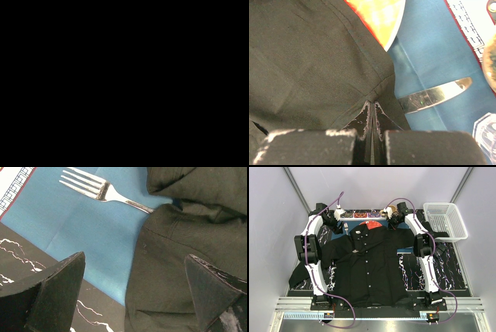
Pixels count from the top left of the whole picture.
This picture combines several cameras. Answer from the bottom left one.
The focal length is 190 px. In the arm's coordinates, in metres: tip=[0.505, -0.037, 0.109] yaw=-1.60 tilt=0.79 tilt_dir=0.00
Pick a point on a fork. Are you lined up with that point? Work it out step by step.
Fork: pixel (99, 190)
Going straight down, the gripper lands at: (138, 242)
Offset right in the image ≈ -0.050 m
Offset up in the image ≈ 0.065 m
Image right, in the arm's axes = (cos(yaw), sin(yaw)) = (cos(-1.60), sin(-1.60)) = (-0.029, -1.000)
Image up, in the arm's axes = (-sin(yaw), cos(yaw)) = (1.000, -0.029)
Move = offset right · image right + offset up · image up = -0.050 · (-0.029, -1.000) + 0.065 · (1.000, -0.029) = (0.066, 0.048) m
Target = tip + move = (0.505, -0.037) + (0.066, 0.048) = (0.571, 0.011) m
Length of the move = √(0.066² + 0.048²) = 0.082 m
Lined up (within 0.02 m)? 0.082 ≥ 0.02, so no
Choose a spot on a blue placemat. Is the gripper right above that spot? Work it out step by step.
Blue placemat: pixel (80, 225)
Going straight down, the gripper lands at: (138, 242)
Offset right in the image ≈ -0.076 m
Offset up in the image ≈ 0.020 m
Image right, in the arm's axes = (cos(yaw), sin(yaw)) = (cos(-1.60), sin(-1.60)) = (-0.029, -1.000)
Image up, in the arm's axes = (-sin(yaw), cos(yaw)) = (1.000, -0.029)
Move = offset right · image right + offset up · image up = -0.076 · (-0.029, -1.000) + 0.020 · (1.000, -0.029) = (0.022, 0.075) m
Target = tip + move = (0.505, -0.037) + (0.022, 0.075) = (0.527, 0.038) m
Length of the move = √(0.022² + 0.075²) = 0.078 m
Lined up (within 0.02 m)? 0.078 ≥ 0.02, so no
